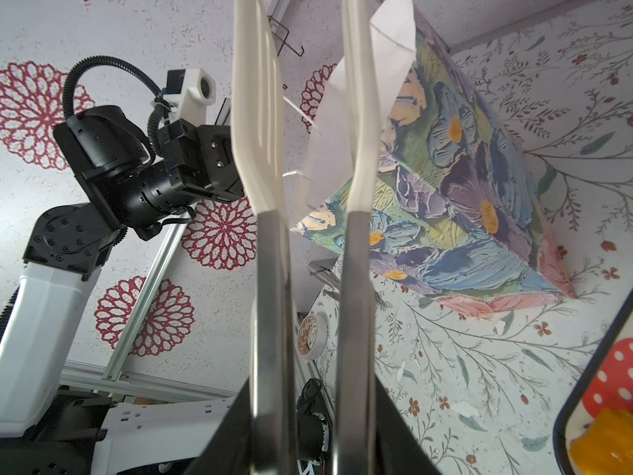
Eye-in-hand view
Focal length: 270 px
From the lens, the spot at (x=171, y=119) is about 0.29 m away.
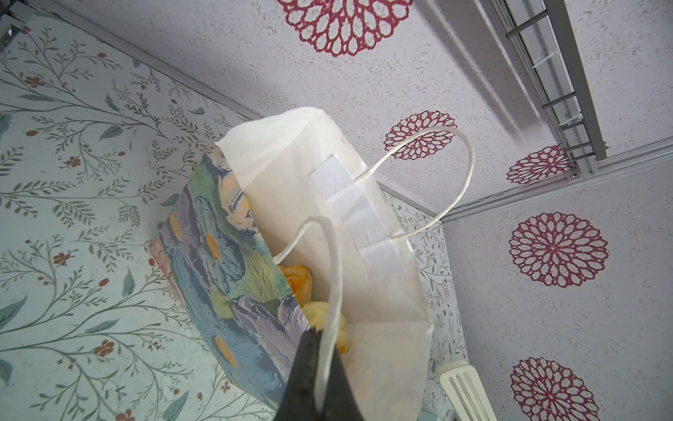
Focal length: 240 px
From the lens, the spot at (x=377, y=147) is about 0.63 m away.
